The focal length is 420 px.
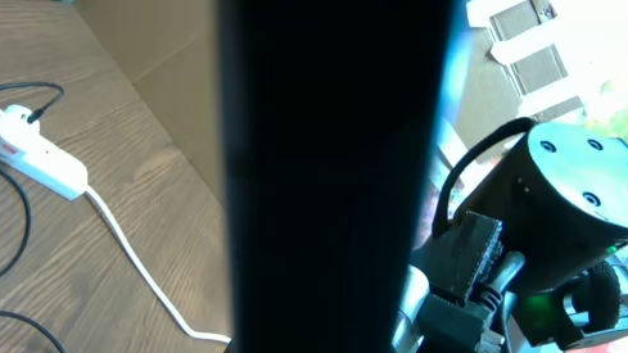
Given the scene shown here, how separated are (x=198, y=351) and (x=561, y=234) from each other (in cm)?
65.9

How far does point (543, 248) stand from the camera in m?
0.173

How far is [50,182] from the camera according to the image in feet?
1.832

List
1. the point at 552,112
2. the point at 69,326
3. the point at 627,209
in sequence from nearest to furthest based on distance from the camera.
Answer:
the point at 627,209 < the point at 69,326 < the point at 552,112

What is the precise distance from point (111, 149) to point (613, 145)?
0.754 metres

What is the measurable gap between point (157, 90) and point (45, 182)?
0.463m

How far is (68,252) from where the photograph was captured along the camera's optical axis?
1.781ft

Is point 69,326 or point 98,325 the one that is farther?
point 98,325

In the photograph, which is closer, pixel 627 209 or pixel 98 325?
pixel 627 209

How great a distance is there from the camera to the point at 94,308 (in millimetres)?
536

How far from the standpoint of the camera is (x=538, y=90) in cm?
98.2

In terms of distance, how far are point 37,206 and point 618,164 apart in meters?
0.612

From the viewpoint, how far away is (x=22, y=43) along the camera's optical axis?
0.666m

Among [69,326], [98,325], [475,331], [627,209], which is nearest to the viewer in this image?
[475,331]

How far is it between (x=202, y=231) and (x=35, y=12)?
0.541 m

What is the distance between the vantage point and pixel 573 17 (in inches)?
36.64

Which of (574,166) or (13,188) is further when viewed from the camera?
(13,188)

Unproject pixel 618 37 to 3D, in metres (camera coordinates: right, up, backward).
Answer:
(0.648, 0.296, -0.950)

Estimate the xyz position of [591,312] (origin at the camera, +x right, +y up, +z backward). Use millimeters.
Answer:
(146, -72, -233)

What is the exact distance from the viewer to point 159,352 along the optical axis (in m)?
0.607

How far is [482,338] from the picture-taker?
0.123m

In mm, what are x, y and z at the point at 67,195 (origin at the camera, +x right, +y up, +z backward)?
(-364, -29, -584)

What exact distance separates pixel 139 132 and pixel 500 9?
2.664ft
